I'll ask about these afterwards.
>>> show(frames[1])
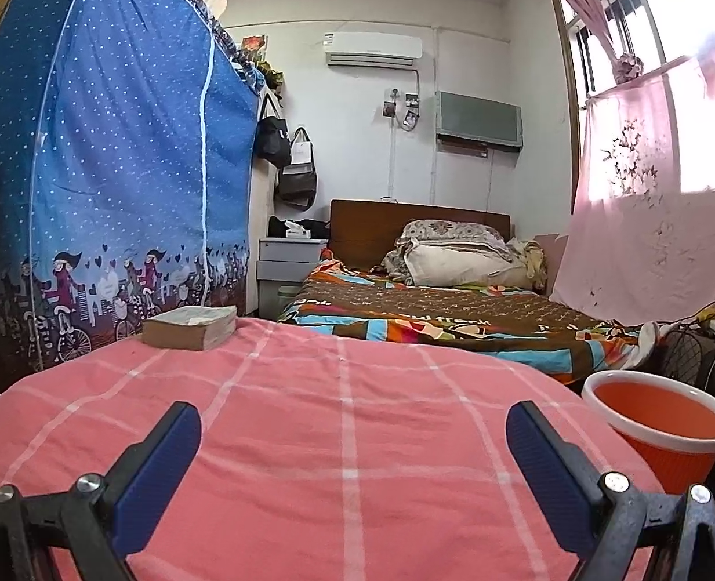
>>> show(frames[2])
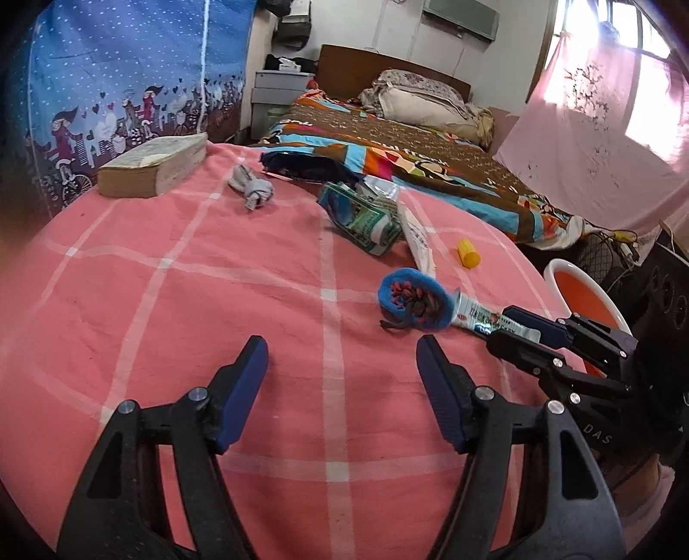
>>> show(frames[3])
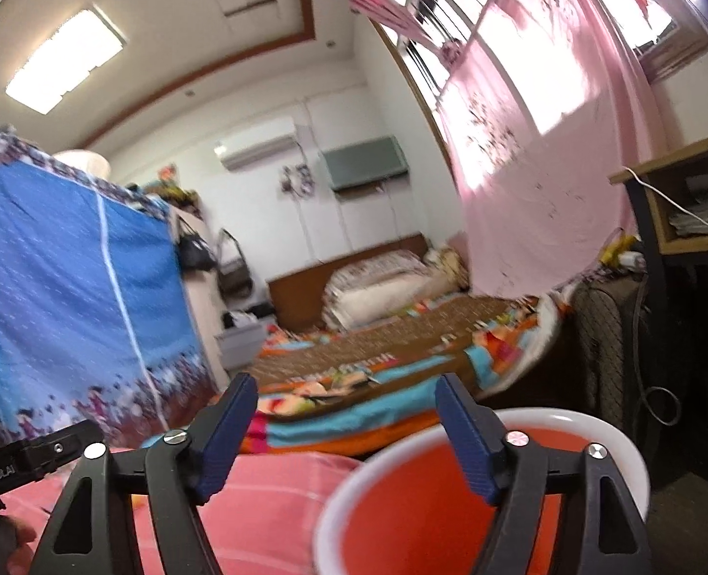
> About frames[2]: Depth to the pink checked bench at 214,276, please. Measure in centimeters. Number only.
14.5
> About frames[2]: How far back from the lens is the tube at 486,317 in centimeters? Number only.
14.8
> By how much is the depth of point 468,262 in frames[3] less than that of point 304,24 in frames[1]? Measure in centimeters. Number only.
53.4
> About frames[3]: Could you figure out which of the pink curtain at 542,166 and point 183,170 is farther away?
point 183,170
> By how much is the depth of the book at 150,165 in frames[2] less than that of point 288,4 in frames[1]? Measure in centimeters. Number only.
229.6
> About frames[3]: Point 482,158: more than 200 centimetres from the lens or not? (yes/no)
no
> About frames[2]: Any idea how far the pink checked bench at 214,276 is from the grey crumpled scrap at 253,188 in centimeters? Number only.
8.8
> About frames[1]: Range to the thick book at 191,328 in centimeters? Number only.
38.5
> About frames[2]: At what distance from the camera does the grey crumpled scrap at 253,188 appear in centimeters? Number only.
19.8
